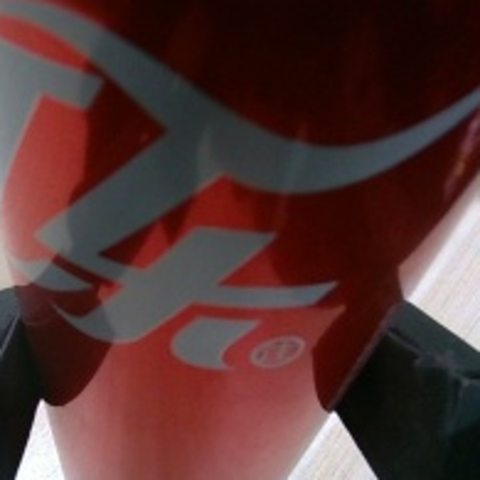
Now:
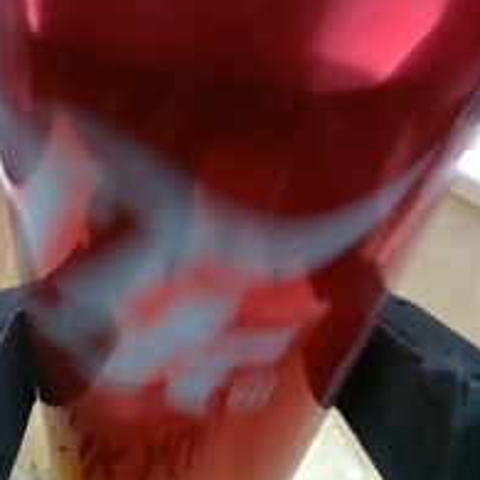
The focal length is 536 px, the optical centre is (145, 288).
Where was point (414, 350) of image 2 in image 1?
on the gripper
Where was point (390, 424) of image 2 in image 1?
on the gripper
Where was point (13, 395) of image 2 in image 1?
on the gripper
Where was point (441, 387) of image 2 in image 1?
on the gripper
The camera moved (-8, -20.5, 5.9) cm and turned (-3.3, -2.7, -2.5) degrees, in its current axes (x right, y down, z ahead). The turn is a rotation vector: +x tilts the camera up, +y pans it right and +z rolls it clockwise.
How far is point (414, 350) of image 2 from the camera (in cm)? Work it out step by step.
Match in image 1: it moves with the camera, so can't triangulate
Depth ≈ 7.8 cm
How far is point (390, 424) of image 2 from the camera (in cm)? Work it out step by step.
Match in image 1: it moves with the camera, so can't triangulate
Depth ≈ 8.3 cm
